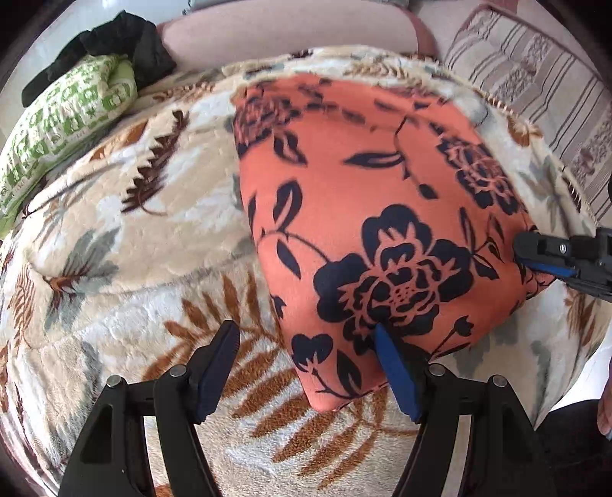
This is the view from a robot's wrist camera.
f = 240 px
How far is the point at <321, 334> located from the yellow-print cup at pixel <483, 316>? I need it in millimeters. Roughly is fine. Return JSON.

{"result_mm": null}

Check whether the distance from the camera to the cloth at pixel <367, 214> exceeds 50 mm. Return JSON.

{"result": true}

